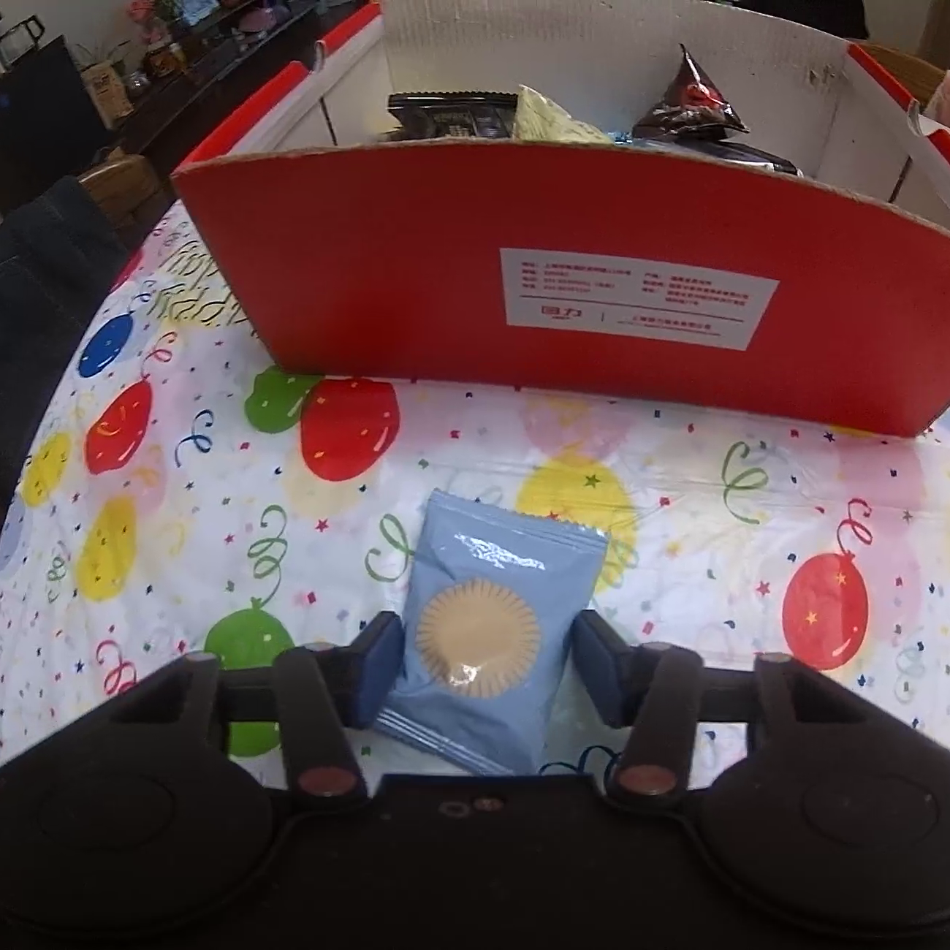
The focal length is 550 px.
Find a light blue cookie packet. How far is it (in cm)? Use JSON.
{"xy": [493, 628], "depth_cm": 14.4}
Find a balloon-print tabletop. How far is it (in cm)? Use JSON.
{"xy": [720, 511], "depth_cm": 17.9}
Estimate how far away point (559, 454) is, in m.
0.19
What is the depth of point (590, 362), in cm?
18.4
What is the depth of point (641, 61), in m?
0.23
